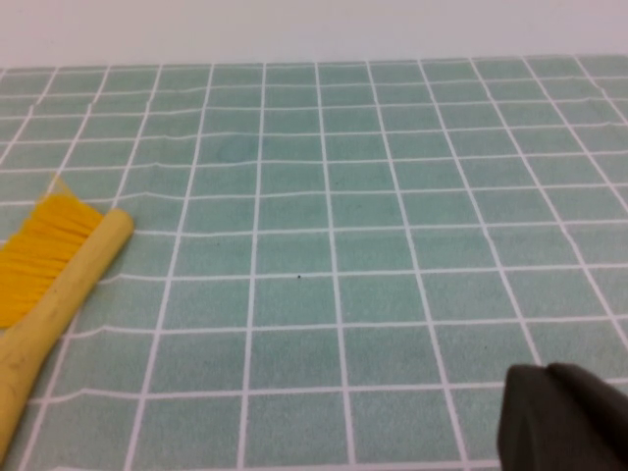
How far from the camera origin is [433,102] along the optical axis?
1.678ft

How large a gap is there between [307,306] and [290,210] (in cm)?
9.0

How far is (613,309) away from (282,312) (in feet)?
0.601

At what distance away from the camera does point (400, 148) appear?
457 mm

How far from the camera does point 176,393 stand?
287mm

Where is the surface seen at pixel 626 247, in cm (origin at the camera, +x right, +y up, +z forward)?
(19.4, 0.0, 37.1)

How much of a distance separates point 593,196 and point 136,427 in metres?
0.326

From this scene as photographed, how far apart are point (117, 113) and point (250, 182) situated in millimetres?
154

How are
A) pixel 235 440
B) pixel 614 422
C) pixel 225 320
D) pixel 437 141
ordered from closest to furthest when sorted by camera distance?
pixel 614 422, pixel 235 440, pixel 225 320, pixel 437 141

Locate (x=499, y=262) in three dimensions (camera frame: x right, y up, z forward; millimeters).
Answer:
(113, -9, 360)

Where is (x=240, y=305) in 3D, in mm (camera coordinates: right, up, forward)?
(-40, -32, 332)

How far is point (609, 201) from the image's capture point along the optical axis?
40.7 centimetres

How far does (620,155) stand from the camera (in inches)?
17.70

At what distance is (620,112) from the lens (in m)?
0.499

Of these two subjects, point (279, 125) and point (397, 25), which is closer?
point (279, 125)

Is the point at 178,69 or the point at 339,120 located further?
the point at 178,69

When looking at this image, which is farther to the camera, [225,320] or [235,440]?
[225,320]

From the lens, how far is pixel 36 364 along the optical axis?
0.951 ft

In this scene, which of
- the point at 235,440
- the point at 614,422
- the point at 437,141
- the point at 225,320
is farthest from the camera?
the point at 437,141

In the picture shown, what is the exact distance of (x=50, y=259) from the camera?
0.339 meters

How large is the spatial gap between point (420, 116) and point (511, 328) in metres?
0.232

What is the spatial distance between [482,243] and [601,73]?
286 millimetres

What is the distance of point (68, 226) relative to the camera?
35.9cm
